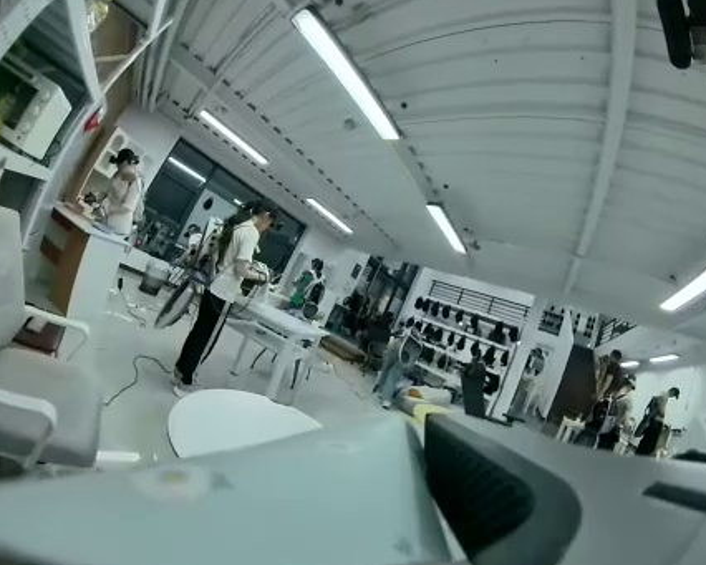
Looking at the point at (355, 415) and the table located at (239, 418), what sits nearer the lens is the table located at (239, 418).
As for the point at (554, 191) and the point at (454, 184), the farther away is the point at (454, 184).
As far as I can tell, the point at (216, 439) is 0.53 m from the camera.
Of the point at (604, 118) and the point at (498, 408), the one nearer the lens is the point at (604, 118).
The depth of the point at (330, 375) is 3.71 m.
Going straight from the table located at (239, 418) to the point at (216, 439) covers 0.14 m.
